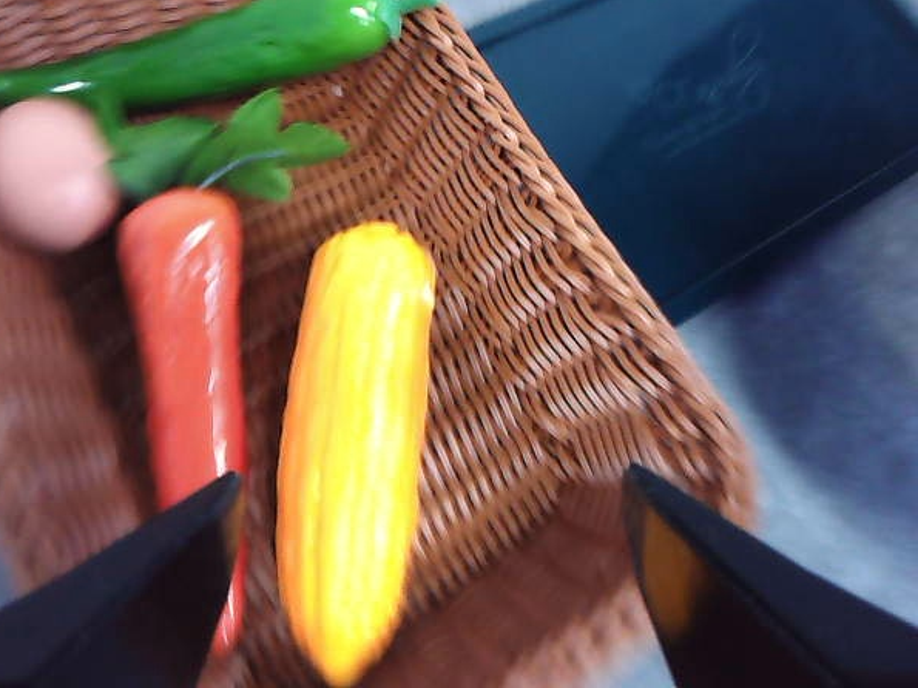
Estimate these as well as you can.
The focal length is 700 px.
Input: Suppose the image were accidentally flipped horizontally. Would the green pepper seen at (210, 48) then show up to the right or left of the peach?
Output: left
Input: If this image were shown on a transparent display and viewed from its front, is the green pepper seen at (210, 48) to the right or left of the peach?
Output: right
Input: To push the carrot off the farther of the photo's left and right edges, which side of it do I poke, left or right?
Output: left
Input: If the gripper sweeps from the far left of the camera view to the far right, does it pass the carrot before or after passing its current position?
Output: before
